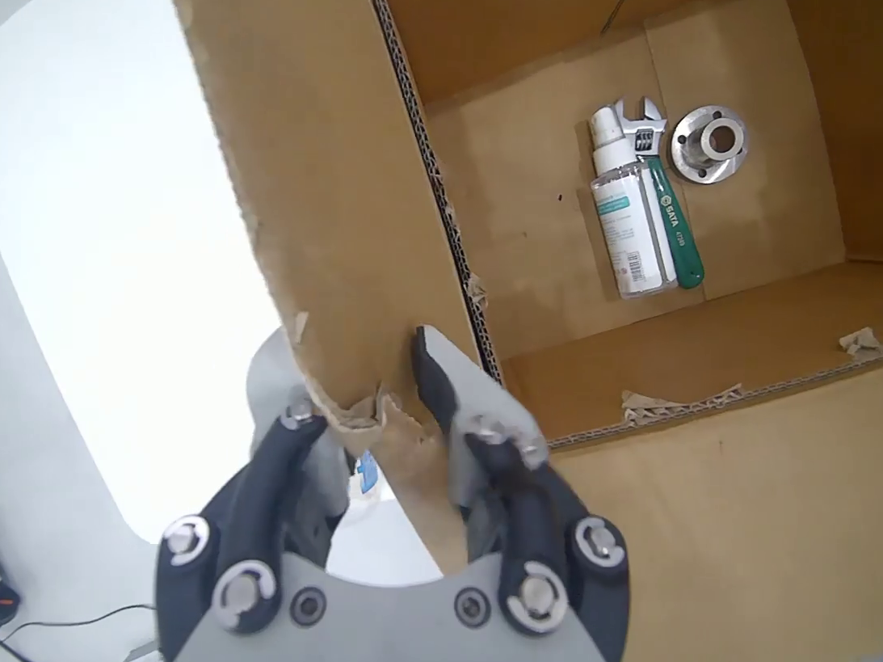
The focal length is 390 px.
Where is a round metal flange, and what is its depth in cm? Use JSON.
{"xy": [708, 142], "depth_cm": 26.6}
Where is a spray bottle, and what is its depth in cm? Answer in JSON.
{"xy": [622, 189], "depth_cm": 27.6}
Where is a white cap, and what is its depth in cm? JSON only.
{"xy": [615, 151], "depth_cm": 27.5}
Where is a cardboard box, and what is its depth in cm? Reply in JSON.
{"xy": [399, 121], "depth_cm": 17.4}
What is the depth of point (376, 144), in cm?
14.6
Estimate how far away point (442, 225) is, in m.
0.20
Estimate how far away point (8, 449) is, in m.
1.24
